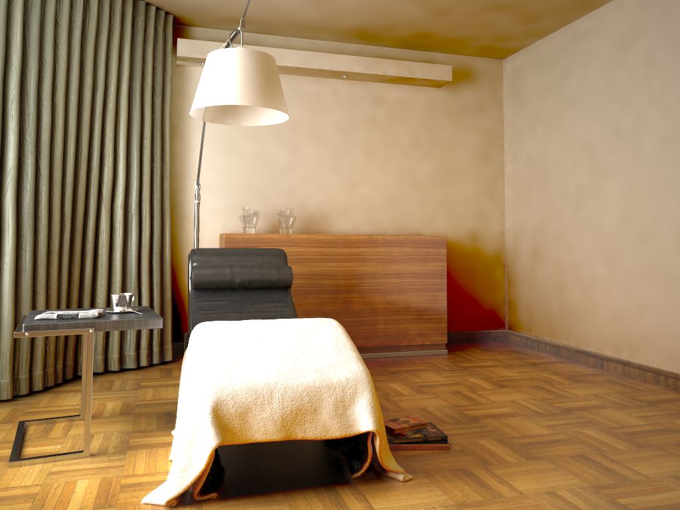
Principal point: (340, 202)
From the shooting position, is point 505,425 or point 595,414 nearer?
point 505,425

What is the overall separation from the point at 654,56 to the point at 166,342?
3.65 metres

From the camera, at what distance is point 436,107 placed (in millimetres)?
5016

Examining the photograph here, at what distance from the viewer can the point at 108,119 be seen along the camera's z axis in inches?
147

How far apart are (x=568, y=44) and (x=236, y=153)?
2635 millimetres

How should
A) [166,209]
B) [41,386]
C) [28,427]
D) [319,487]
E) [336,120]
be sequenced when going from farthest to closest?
1. [336,120]
2. [166,209]
3. [41,386]
4. [28,427]
5. [319,487]

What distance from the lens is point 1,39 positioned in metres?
3.08

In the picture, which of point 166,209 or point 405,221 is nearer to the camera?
point 166,209

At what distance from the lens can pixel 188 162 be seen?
441 cm

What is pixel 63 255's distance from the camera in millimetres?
3425

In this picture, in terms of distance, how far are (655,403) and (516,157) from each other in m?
2.39

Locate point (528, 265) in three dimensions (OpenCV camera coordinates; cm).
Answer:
(154, 51, 479)

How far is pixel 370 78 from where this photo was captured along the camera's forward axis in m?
4.76

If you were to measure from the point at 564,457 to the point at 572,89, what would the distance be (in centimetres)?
285

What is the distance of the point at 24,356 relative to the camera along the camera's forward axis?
3129 mm

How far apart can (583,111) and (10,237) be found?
3748 millimetres

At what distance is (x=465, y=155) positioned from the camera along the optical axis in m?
5.06

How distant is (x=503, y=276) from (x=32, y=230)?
12.0 feet

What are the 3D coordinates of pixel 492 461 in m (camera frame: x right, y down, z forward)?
(0.59, 1.00, 2.26)

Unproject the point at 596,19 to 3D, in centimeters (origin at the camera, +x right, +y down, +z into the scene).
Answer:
(179, -127, 409)

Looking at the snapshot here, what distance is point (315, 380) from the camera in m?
2.03

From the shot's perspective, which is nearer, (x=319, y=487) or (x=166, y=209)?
(x=319, y=487)

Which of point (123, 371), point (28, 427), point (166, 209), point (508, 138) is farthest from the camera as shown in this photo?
point (508, 138)
